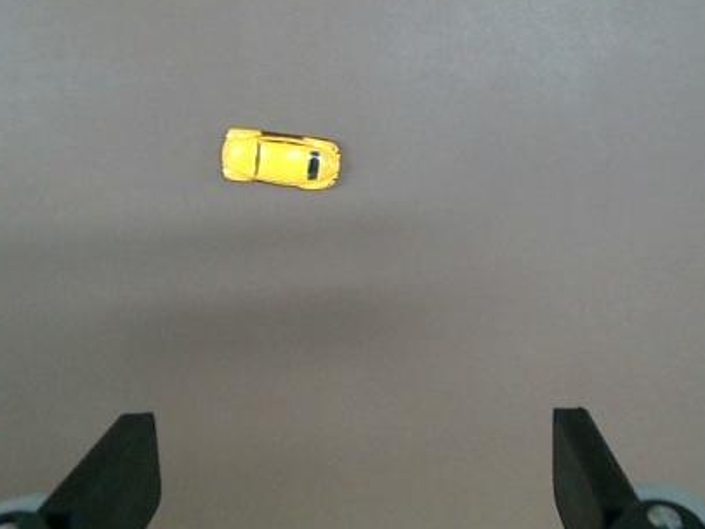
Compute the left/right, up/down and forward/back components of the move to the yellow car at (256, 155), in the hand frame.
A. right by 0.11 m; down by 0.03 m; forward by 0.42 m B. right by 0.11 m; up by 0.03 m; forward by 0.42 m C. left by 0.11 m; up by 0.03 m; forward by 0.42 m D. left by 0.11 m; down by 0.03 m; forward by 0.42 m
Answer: C
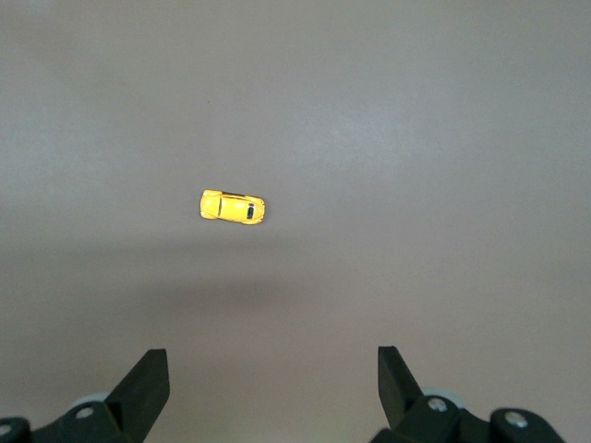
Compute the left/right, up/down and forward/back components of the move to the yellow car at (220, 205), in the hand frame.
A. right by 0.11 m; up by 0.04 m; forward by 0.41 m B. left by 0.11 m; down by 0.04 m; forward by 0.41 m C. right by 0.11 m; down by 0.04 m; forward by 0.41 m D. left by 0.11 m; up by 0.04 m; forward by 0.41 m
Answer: D
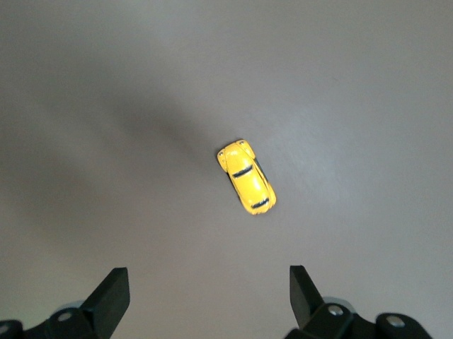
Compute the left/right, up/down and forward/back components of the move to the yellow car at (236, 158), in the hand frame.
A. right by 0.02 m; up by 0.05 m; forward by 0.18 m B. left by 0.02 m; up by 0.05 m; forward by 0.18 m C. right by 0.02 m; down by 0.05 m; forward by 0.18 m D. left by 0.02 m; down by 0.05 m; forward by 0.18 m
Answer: A
